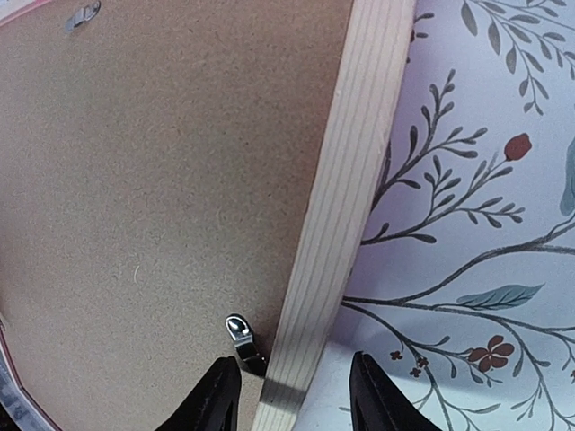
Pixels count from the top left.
1. If you measured from the camera, would the point at (251, 215) or the point at (84, 196) be closer?
point at (251, 215)
2. Work out how far the point at (127, 368) is from the camera's viewpoint. Answer in centimetres. Digits only.
13.1
3. distance camera the point at (197, 374)
Answer in centimetres. Digits only.
11.5
4. Along the viewing direction, how far away is the point at (349, 417)? Answer in centimetres. Digits only.
10.4
5. Which is nearer to us in this shot, the point at (208, 265) or the point at (74, 221)?
point at (208, 265)
